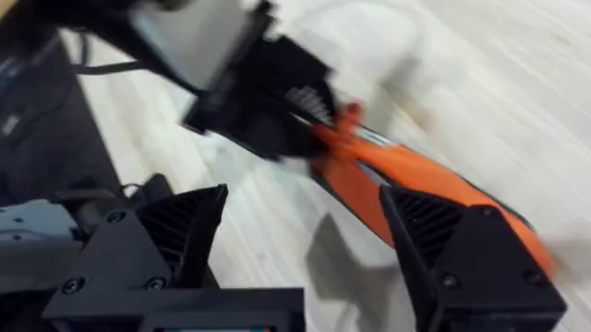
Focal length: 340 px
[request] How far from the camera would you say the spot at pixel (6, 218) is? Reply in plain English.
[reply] The spot at pixel (6, 218) sits 26.3 centimetres from the camera.
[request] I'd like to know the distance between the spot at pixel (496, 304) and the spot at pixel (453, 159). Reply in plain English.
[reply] The distance from the spot at pixel (496, 304) to the spot at pixel (453, 159) is 25.2 centimetres.
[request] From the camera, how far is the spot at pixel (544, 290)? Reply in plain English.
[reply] From where the picture was taken, the spot at pixel (544, 290) is about 10.1 centimetres away.
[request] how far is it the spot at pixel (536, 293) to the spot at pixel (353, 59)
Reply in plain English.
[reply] The spot at pixel (353, 59) lies at a distance from the spot at pixel (536, 293) of about 33.4 centimetres.
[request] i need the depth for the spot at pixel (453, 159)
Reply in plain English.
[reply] The spot at pixel (453, 159) has a depth from the camera of 32.8 centimetres.
